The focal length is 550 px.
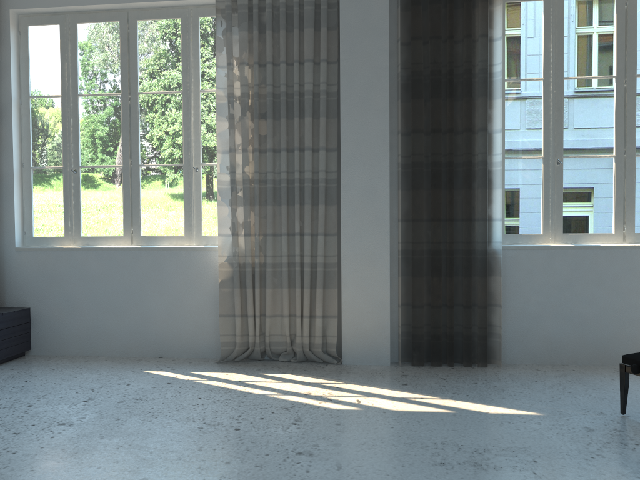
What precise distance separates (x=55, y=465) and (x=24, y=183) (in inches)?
122

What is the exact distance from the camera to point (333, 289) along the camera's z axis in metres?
4.33

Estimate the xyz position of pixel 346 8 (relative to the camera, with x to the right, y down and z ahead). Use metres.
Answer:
(0.20, -1.82, 4.23)

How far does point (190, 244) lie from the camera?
465 centimetres

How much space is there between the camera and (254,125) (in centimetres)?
436

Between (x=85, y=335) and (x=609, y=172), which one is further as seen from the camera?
(x=85, y=335)

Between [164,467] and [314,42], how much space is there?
326cm

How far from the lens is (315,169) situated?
14.4 ft

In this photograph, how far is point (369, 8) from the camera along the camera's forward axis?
4209 mm

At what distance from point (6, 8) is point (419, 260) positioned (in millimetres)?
4008

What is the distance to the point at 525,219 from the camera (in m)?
4.35

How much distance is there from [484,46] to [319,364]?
2706mm

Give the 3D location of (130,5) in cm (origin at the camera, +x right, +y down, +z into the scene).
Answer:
(-157, -200, 459)

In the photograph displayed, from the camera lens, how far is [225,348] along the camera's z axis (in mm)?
4377

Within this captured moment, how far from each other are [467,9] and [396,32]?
55cm

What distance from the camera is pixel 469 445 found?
2695mm

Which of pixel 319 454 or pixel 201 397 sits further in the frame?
pixel 201 397

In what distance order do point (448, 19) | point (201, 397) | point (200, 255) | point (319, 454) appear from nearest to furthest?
point (319, 454) < point (201, 397) < point (448, 19) < point (200, 255)

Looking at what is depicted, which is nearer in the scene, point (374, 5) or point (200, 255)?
point (374, 5)

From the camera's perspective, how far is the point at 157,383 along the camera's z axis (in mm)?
3827

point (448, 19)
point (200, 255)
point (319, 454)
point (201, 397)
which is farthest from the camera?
point (200, 255)

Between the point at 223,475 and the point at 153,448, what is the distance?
1.63 feet

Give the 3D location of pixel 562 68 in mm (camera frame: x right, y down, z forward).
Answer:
(1876, -1380, 4283)
